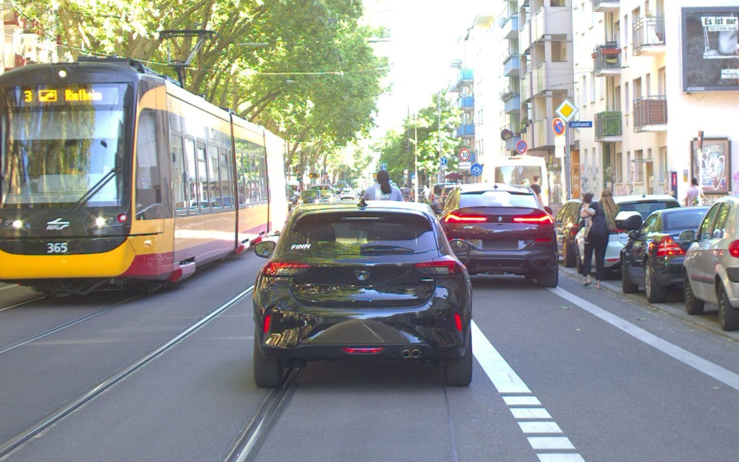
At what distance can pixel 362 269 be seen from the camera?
12.2 metres

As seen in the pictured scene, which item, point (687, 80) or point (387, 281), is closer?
point (387, 281)

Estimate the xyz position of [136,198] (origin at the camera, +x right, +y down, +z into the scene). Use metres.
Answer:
(-3.34, -0.46, 24.15)

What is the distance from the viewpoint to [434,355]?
12.5 m

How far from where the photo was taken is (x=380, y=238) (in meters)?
12.6

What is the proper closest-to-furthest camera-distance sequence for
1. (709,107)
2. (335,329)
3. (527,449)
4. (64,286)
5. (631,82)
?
(527,449)
(335,329)
(64,286)
(709,107)
(631,82)

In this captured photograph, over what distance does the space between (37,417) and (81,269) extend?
12101 mm

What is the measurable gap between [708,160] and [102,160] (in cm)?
3408

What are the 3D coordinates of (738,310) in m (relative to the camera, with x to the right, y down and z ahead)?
(4.03, 0.86, 18.29)

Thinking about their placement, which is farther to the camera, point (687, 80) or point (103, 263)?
point (687, 80)

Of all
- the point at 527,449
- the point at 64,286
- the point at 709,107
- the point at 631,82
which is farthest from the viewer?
the point at 631,82

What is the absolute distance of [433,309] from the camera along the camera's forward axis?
12373 millimetres

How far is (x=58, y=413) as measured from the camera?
1177 cm

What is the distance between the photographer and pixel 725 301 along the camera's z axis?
62.7 feet

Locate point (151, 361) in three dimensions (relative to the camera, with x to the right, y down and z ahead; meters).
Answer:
(-2.01, 1.19, 15.53)

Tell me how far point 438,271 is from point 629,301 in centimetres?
1194

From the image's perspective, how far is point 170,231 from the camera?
24629 mm

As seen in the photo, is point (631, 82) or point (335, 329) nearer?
point (335, 329)

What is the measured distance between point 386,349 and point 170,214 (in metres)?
13.0

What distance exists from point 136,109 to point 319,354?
12.8 meters

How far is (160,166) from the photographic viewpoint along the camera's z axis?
2481cm

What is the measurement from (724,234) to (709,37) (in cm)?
3646

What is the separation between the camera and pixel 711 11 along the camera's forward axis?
181ft
